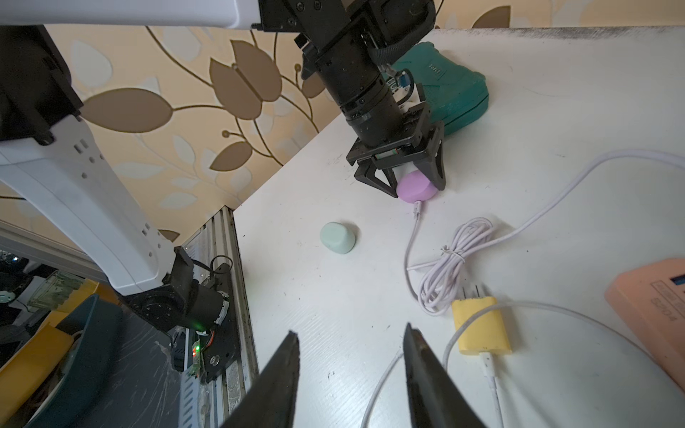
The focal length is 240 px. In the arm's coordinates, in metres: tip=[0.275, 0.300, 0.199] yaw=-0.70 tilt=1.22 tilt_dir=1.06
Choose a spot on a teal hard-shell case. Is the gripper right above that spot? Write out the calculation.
Teal hard-shell case: at (455, 88)
Spot straight below the gripper: (445, 396)
Error right in the image ≈ 0.112 m
Error up in the image ≈ 0.345 m
Image right, in the arm's axes = (cos(yaw), sin(yaw)) = (cos(-0.70), sin(-0.70)) = (0.765, -0.644)
Image up, in the arm's axes = (-sin(yaw), cos(yaw)) = (0.644, 0.765)
Move = error right × image right + error up × image up = 0.112 × (0.765, -0.644) + 0.345 × (0.644, 0.765) = (0.308, 0.192) m
Goal = tip + move = (0.275, 0.300) + (0.308, 0.192) = (0.583, 0.492) m
Distance to move = √(0.308² + 0.192²) = 0.363 m
Lined up (within 0.02 m)? 0.363 ≥ 0.02, so no
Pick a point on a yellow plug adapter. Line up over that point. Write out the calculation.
Yellow plug adapter: at (482, 326)
Spot straight below the gripper: (445, 396)
Error right in the image ≈ 0.047 m
Error up in the image ≈ 0.045 m
Image right, in the arm's axes = (cos(yaw), sin(yaw)) = (cos(-0.70), sin(-0.70)) = (0.765, -0.644)
Image up, in the arm's axes = (-sin(yaw), cos(yaw)) = (0.644, 0.765)
Move = error right × image right + error up × image up = 0.047 × (0.765, -0.644) + 0.045 × (0.644, 0.765) = (0.065, 0.004) m
Goal = tip + move = (0.275, 0.300) + (0.065, 0.004) = (0.340, 0.304) m
Distance to move = √(0.065² + 0.004²) = 0.065 m
Lined up already (within 0.02 m)? 0.065 ≥ 0.02, so no
